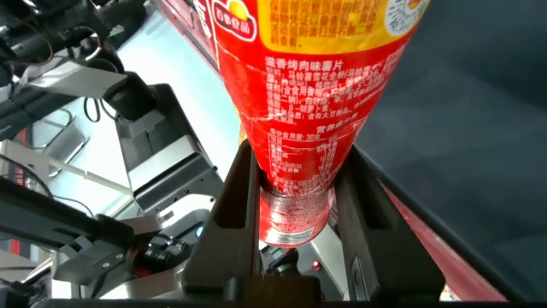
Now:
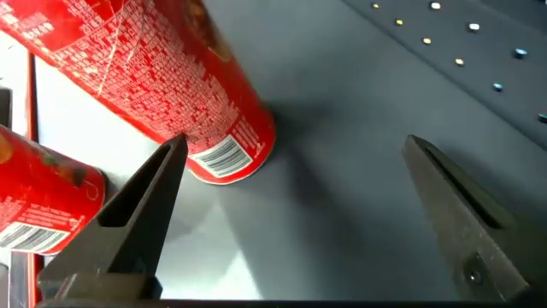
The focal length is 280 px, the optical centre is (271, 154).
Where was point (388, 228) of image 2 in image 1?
out of view
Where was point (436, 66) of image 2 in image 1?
out of view
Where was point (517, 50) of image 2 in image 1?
out of view
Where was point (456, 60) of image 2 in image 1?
out of view
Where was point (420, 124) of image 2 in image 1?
out of view
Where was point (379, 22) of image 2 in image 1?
out of view
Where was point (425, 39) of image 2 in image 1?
out of view
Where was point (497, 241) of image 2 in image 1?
on the gripper
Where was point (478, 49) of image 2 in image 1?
out of view
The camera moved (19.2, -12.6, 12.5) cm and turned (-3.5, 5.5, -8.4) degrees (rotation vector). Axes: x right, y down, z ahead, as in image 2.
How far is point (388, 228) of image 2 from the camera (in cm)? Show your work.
Same point in image 1: out of view, so can't triangulate
Depth ~ 14.7 cm
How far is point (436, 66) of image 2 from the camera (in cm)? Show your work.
Same point in image 1: out of view, so can't triangulate
Depth ~ 17.0 cm
